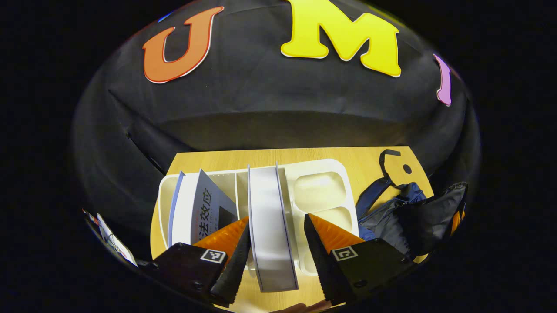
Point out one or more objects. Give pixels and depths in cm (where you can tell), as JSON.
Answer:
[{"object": "dark blue schoolbag", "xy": [408, 217]}, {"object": "white bookshelf", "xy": [322, 191], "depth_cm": 20.8}, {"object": "grey cover", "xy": [206, 206], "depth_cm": 14.1}, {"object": "upright white book", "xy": [269, 217], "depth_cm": 11.7}, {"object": "light wooden table", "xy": [348, 158], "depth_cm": 43.8}]

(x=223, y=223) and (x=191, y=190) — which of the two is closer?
(x=191, y=190)

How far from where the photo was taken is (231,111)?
0.356 m

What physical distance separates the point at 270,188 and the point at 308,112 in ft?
0.956

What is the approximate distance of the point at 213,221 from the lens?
146 millimetres

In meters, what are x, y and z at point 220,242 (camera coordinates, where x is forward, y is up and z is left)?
(0.079, -0.073, 0.044)

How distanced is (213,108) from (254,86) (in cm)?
13.9

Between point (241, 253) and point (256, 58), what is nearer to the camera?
point (241, 253)

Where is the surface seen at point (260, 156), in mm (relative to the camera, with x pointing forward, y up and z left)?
(458, 6, 60)

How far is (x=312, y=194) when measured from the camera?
0.206 meters

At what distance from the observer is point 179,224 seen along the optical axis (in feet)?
0.328

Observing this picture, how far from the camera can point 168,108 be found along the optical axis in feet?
1.028

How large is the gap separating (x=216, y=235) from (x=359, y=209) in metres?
0.358

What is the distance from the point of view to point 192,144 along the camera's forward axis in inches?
18.40

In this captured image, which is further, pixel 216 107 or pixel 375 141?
pixel 375 141

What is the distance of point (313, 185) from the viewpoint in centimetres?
21.5

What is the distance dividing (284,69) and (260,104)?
124 mm

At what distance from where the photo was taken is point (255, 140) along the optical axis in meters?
0.452
